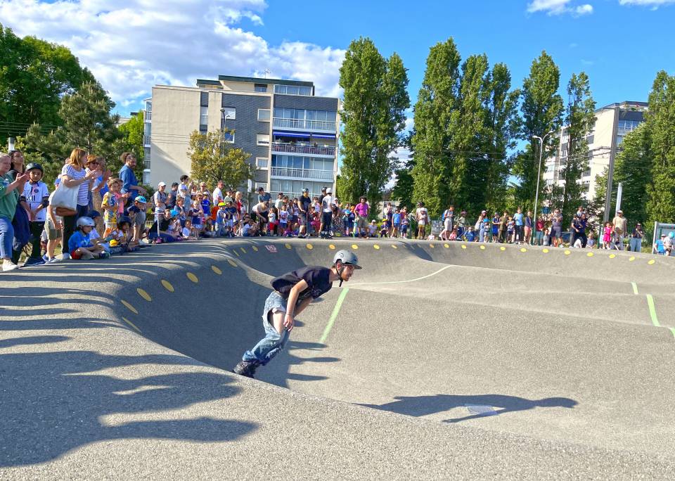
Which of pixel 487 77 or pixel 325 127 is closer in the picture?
pixel 487 77

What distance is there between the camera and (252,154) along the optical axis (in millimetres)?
52469

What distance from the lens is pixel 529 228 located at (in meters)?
23.6

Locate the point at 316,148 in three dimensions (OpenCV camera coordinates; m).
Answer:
(-2.47, -10.63, 55.47)

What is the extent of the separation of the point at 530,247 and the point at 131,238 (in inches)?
620

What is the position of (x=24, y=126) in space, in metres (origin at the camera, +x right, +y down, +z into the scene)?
(-23.78, -8.67, 36.62)

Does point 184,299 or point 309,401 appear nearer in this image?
point 309,401

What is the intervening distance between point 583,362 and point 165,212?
10.8 m

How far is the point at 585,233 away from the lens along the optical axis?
932 inches

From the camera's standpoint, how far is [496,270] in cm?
1473

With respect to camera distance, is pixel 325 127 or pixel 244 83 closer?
pixel 325 127

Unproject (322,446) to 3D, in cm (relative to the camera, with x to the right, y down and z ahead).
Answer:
(-9, 127, 296)

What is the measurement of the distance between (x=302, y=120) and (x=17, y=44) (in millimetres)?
27212

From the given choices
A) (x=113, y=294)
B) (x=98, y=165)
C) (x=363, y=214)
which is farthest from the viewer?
(x=363, y=214)

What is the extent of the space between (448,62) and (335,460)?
3235 cm

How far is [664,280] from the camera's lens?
54.1 feet

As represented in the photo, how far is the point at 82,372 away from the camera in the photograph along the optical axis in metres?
3.73

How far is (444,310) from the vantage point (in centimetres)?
832

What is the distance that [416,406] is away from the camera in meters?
5.78

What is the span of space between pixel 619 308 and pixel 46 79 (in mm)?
41065

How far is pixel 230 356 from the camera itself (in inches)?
276

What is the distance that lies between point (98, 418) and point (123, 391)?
1.18 feet

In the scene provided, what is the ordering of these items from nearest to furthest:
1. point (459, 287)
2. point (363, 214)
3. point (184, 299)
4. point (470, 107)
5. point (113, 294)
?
point (113, 294), point (184, 299), point (459, 287), point (363, 214), point (470, 107)
